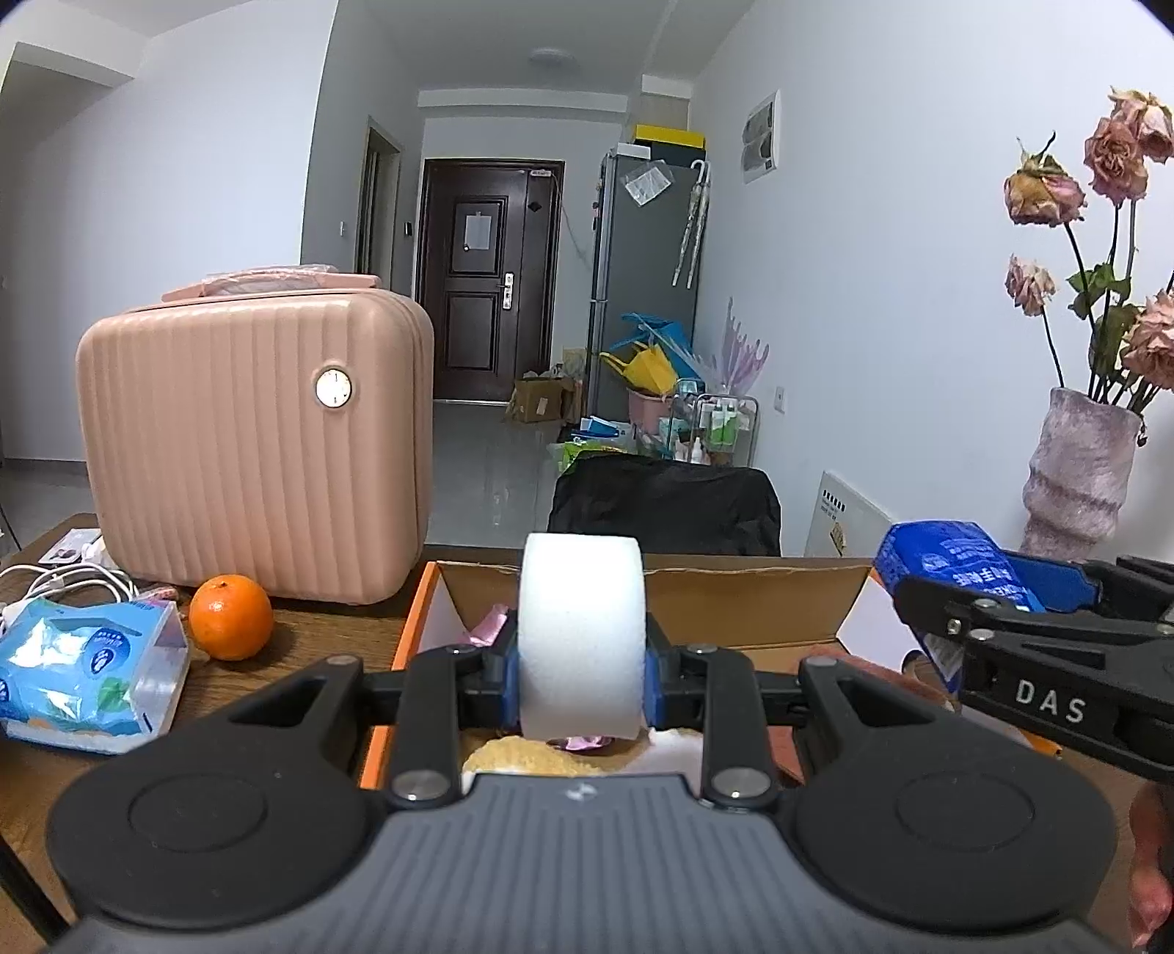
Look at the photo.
Q1. To centre the open cardboard box located at (x=764, y=602) in the shot, which way should the camera pan, left or right?
A1. right

Q2. If the image were mirrored left to right before planning, on which side, right or left, would the open cardboard box located at (x=764, y=602) appear?
A2. left

